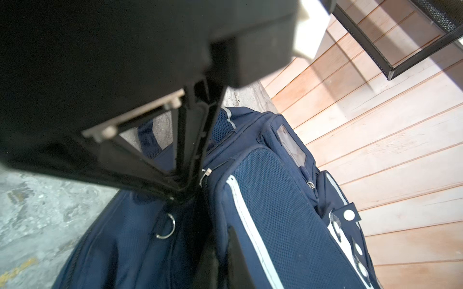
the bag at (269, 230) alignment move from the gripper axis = Right by 1.5 in, down by 1.0 in.
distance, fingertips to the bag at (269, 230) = 2.0 in.
